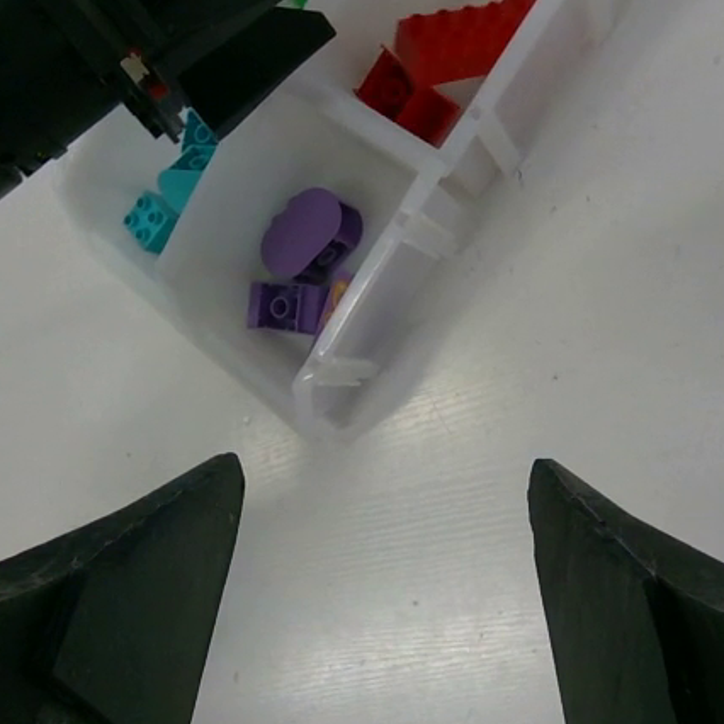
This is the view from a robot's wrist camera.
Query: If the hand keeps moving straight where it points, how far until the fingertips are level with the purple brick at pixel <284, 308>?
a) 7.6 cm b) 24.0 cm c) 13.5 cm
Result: b
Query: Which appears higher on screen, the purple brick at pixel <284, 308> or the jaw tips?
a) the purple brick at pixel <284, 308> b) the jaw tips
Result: a
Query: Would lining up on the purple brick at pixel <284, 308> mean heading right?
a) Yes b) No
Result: b
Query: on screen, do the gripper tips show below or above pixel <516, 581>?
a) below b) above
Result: b
